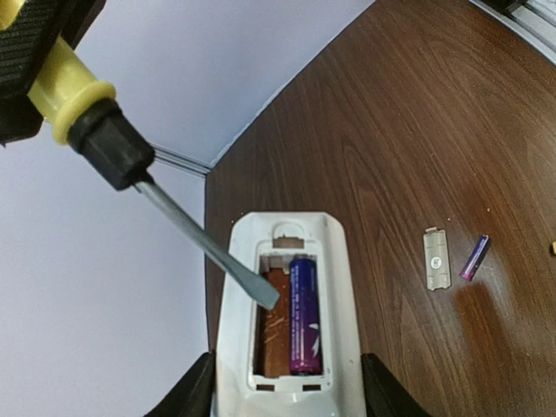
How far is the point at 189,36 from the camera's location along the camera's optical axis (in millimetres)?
495

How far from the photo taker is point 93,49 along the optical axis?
46.5 centimetres

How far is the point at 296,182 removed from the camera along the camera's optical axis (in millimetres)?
462

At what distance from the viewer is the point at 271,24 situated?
0.490 meters

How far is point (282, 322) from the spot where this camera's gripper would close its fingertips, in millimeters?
18

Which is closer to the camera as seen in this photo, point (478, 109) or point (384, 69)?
point (478, 109)

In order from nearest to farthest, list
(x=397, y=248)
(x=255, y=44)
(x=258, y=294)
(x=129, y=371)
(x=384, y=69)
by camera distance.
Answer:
(x=258, y=294) < (x=397, y=248) < (x=384, y=69) < (x=129, y=371) < (x=255, y=44)

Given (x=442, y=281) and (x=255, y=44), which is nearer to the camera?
(x=442, y=281)

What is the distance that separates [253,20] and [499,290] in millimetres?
582

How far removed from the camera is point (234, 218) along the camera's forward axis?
593 millimetres

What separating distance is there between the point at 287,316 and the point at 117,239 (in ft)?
1.960

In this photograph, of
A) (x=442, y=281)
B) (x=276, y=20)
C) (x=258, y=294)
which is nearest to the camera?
(x=258, y=294)

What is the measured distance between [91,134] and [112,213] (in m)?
0.635

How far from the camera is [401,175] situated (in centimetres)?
31.6

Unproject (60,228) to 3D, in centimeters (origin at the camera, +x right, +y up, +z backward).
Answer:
(-46.9, -2.2, -48.6)

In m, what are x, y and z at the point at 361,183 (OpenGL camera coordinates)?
(0.097, 0.043, -0.361)

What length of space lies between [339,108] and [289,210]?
180mm

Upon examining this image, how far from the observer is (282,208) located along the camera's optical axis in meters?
0.475

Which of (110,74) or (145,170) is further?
(110,74)

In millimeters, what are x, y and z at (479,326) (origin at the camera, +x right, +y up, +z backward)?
(171, -96, -208)

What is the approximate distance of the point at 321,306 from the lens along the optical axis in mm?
96

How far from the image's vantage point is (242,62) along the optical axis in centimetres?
56.1

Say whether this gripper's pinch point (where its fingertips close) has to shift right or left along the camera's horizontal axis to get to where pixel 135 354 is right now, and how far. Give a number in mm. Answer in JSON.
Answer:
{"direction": "left", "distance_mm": 290}

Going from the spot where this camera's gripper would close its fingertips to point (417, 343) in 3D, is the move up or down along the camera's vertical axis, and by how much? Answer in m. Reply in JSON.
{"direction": "down", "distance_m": 0.070}

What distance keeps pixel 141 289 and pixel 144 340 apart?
0.349 feet

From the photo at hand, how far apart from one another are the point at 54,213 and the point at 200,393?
0.628 meters

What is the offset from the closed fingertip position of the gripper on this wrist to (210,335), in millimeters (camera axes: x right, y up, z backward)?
(-156, -192, -466)
